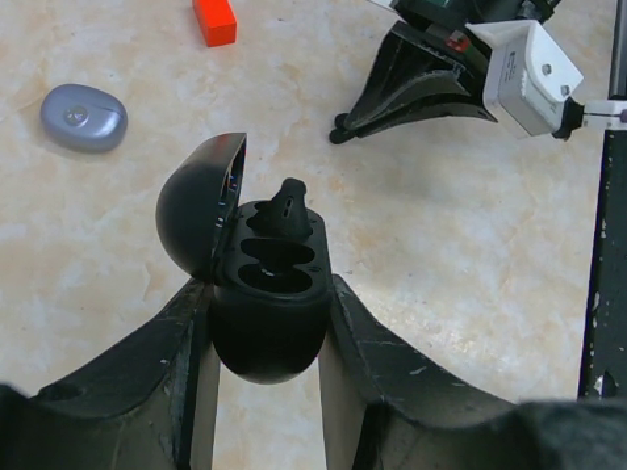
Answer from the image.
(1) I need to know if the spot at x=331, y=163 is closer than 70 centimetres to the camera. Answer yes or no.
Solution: yes
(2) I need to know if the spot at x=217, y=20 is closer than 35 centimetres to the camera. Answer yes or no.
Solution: no
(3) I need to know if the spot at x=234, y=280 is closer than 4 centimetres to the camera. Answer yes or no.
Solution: no
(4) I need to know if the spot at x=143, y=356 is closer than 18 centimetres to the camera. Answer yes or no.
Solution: yes
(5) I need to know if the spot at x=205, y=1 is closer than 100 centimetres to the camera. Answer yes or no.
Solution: yes
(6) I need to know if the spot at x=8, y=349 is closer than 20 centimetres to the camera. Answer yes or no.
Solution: no
